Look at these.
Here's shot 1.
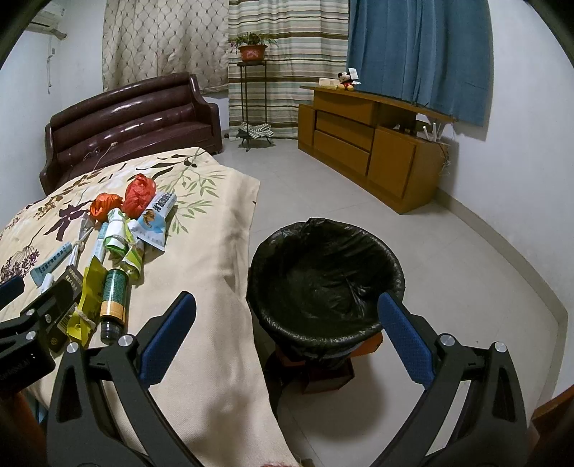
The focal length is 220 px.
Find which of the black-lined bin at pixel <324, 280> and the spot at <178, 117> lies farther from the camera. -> the spot at <178, 117>
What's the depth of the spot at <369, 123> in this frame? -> about 49.0 in
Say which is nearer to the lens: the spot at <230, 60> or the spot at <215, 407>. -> the spot at <215, 407>
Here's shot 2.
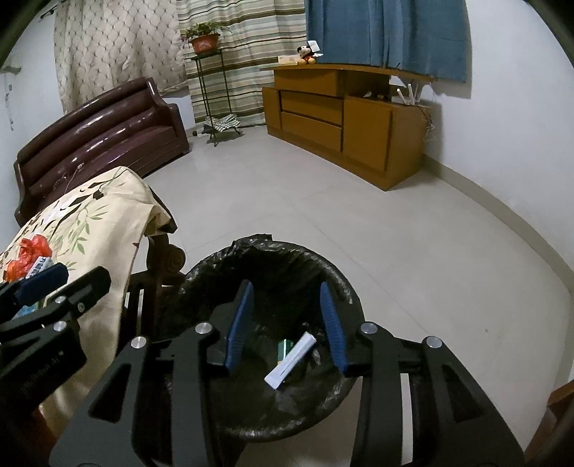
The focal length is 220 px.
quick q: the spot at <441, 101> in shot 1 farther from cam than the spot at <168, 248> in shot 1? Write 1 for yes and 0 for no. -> 1
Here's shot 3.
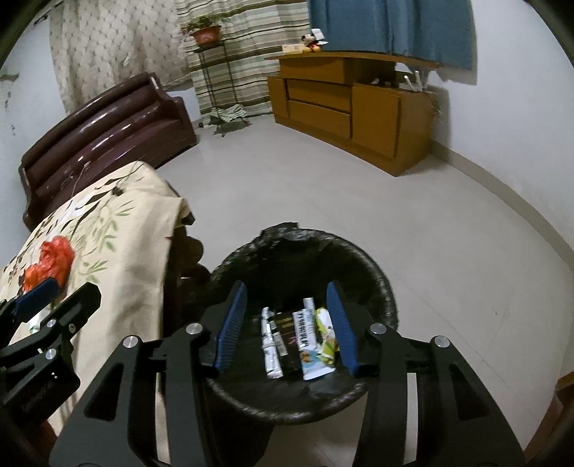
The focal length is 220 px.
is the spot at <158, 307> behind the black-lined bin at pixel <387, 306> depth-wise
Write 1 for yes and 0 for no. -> 0
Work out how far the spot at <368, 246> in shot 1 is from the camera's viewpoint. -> about 15.4 in
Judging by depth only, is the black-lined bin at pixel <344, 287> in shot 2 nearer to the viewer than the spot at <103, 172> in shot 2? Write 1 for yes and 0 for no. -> 1
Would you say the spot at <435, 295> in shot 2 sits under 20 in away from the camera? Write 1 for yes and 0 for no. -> 0
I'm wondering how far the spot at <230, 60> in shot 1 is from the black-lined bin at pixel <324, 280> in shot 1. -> about 108.3 in
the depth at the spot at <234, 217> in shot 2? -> about 45.2 in
